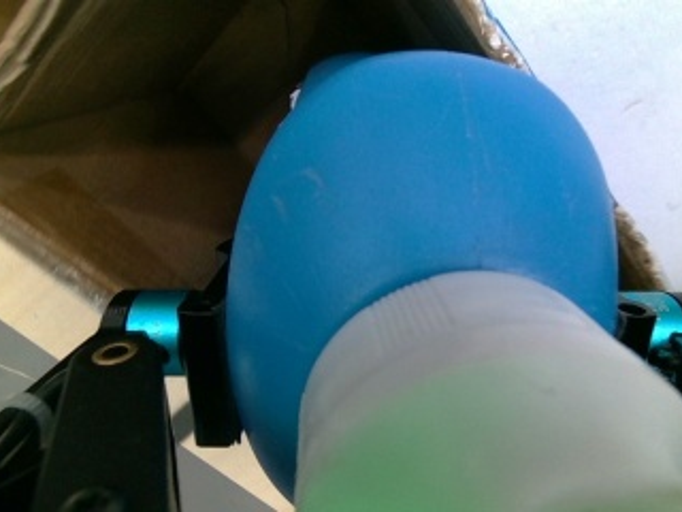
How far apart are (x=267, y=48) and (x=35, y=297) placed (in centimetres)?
22.6

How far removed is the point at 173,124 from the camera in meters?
0.20

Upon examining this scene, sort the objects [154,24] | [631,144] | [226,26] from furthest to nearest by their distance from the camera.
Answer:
1. [631,144]
2. [226,26]
3. [154,24]

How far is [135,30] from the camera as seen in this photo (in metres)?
0.13

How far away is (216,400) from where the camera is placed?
9.9cm

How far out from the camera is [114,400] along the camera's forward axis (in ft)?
0.24

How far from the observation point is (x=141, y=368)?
81mm

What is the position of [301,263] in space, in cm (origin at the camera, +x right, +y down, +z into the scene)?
(-0.7, 0.1, 8.4)

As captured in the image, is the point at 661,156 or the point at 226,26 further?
the point at 661,156

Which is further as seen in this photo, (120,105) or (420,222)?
(120,105)

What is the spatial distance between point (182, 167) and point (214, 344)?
0.10 m

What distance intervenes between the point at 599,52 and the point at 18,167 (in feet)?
0.85

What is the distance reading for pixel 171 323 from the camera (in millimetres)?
95

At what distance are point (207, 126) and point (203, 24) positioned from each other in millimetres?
57

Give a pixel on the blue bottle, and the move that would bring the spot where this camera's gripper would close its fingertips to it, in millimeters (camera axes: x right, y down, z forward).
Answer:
(414, 214), offset (0, -15, -32)

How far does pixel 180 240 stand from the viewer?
0.14m

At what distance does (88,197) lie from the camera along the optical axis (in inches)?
4.74

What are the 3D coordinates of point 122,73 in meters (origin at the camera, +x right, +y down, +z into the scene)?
(-0.069, -0.058, 0.148)
